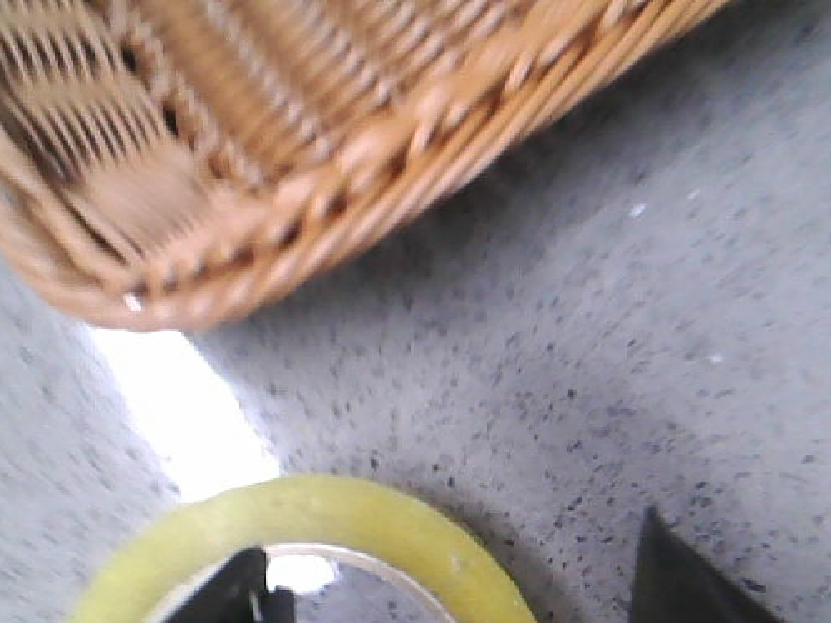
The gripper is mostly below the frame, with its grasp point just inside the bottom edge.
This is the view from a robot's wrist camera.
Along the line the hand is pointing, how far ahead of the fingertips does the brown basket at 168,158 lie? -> 4.2 inches ahead.
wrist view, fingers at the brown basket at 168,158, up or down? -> The gripper should go up.
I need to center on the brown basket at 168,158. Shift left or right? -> Pretty sure it's left.
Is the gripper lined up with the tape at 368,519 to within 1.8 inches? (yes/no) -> yes
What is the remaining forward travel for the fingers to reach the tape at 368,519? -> 2.1 inches from the fingertips.
